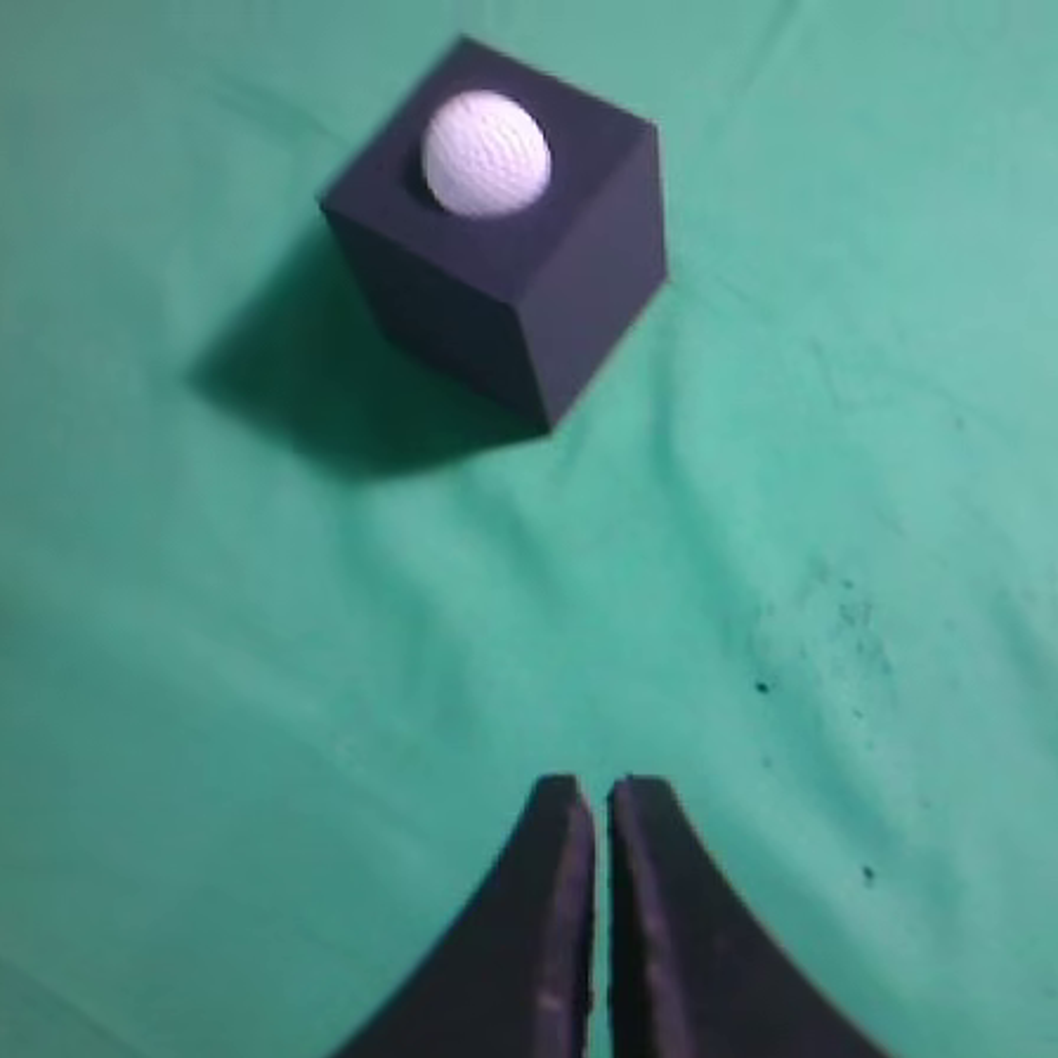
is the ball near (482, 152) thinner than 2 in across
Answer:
yes
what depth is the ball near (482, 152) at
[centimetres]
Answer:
That's 36.1 cm.
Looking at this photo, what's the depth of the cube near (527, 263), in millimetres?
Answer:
Somewhere near 360 mm.
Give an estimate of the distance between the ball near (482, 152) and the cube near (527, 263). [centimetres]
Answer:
Around 3.7 cm.
